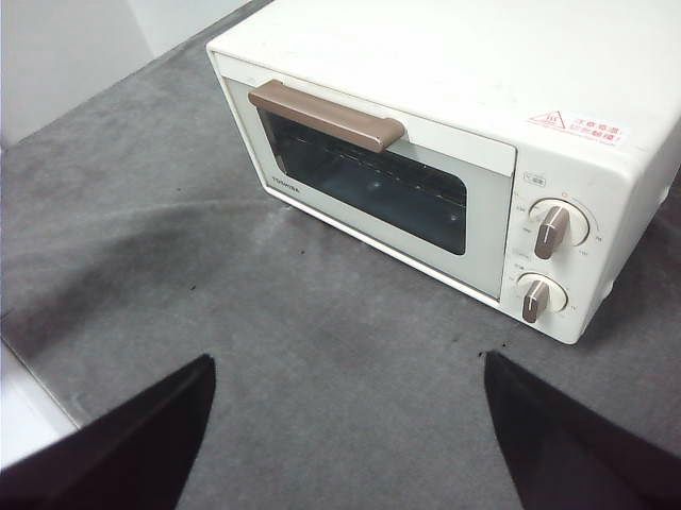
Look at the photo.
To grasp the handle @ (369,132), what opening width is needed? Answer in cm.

Something like 2.3 cm.

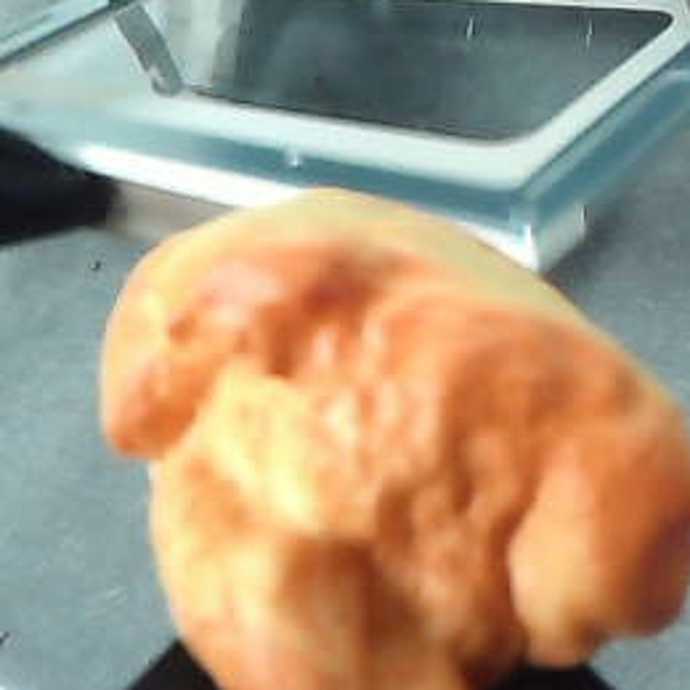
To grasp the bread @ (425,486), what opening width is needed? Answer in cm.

Something like 4.3 cm.

